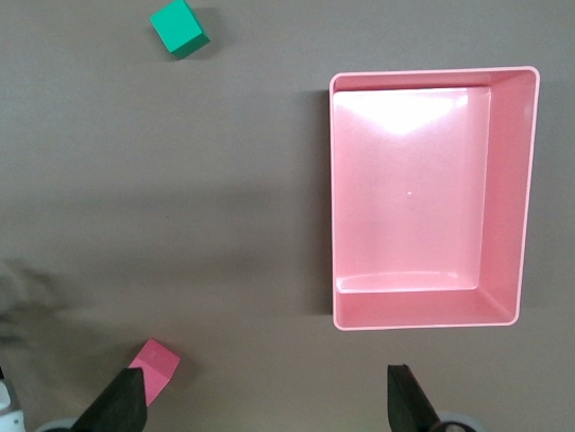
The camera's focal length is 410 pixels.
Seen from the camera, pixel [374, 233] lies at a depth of 0.609 metres.
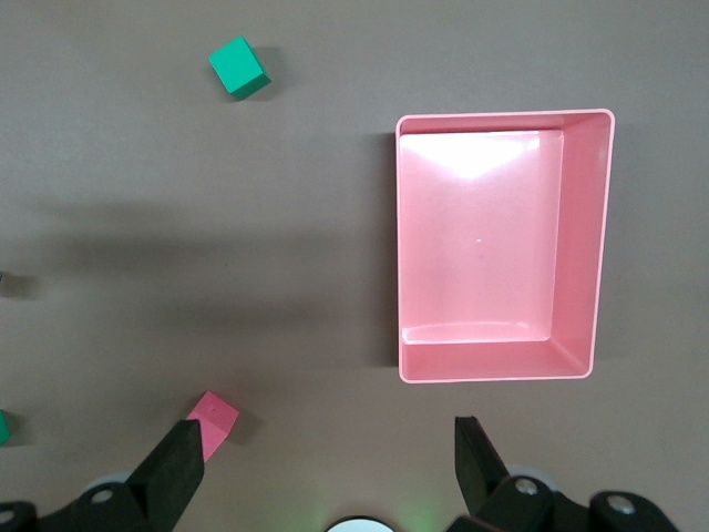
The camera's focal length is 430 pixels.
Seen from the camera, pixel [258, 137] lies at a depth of 0.572 metres.
